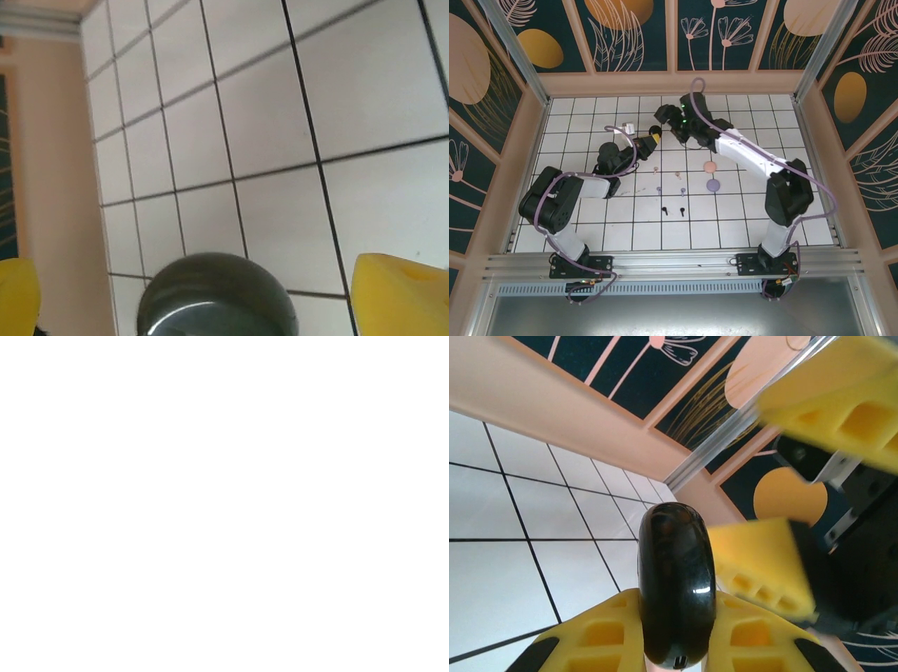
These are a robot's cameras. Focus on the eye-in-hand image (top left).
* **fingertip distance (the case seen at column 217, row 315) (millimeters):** 32
